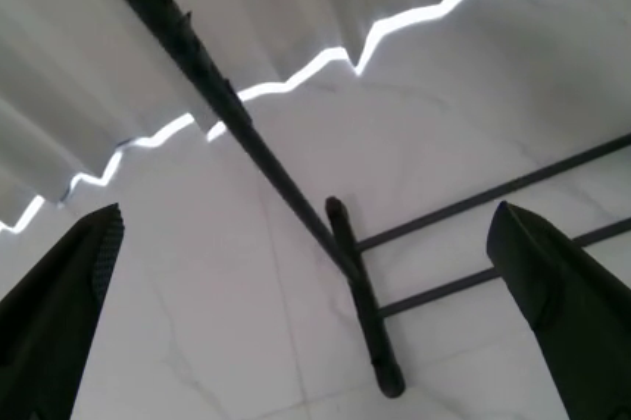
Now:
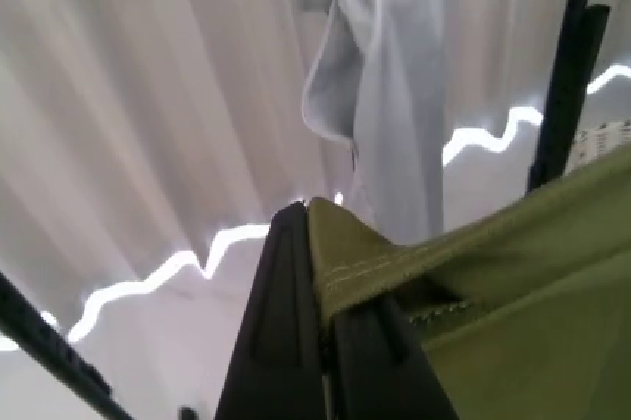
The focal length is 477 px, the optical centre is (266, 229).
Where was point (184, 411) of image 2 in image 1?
[332, 202]
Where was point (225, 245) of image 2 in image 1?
[379, 38]
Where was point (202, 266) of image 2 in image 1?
[354, 60]
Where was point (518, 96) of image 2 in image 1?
out of view
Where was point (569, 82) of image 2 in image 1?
out of view
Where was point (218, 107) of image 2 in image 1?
out of view
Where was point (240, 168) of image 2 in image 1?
out of view
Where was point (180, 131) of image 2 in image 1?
out of view
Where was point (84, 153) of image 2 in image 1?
out of view
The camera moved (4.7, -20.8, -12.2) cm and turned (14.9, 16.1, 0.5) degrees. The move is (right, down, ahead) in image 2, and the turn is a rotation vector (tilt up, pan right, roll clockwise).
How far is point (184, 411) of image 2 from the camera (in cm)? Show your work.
Same point in image 1: (332, 202)
Lens distortion: small
Without the rotation = (332, 202) rotated by (-14.9, -16.1, -0.5) degrees = (197, 328)
Shift in y = 328 - 411 = -83 px
Pixels from centre = 328 - 229 = 99 px
Depth = (focal length * move down - pixels from centre * move ahead) / shift = (477 * (-20.8) - 99 * (-12.2)) / (-83) = (-9921.6 - (-1207.8)) / (-83) = -8713.8 / (-83) = 105.0 cm
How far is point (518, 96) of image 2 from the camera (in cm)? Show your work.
Same point in image 1: out of view, so can't triangulate
Estimated depth ~ 149.6 cm
